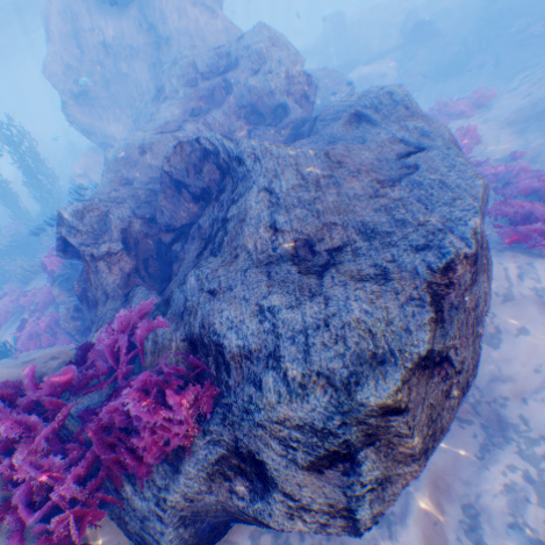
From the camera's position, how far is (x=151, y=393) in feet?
13.0

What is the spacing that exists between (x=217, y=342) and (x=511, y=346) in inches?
192

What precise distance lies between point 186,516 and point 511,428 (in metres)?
4.55

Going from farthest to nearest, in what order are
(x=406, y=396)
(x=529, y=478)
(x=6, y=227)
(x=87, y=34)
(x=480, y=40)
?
1. (x=480, y=40)
2. (x=6, y=227)
3. (x=87, y=34)
4. (x=529, y=478)
5. (x=406, y=396)

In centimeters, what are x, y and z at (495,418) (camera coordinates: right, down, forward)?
(318, 212, 554)

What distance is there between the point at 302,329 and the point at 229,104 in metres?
9.73

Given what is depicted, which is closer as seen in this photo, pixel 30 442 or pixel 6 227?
pixel 30 442

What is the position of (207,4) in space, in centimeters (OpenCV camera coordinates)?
(-296, -1186, 1680)

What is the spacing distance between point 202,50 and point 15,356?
1213 centimetres

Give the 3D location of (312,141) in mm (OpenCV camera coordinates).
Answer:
(839, -2900, 8485)

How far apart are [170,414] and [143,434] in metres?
0.33

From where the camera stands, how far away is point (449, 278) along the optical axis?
12.9 feet

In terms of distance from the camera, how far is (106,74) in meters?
18.1

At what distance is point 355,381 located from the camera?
3.39 meters

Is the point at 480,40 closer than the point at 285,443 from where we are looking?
No

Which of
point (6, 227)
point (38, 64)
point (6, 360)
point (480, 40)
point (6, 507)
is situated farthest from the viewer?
point (38, 64)

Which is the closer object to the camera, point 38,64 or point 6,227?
point 6,227

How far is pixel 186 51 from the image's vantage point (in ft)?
43.6

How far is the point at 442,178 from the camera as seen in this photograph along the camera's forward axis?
5.52 metres

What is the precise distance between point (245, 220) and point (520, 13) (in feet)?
82.9

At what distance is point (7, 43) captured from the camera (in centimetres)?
3665

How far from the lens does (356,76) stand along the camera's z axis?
2512cm

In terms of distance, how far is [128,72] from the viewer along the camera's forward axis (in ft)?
58.4
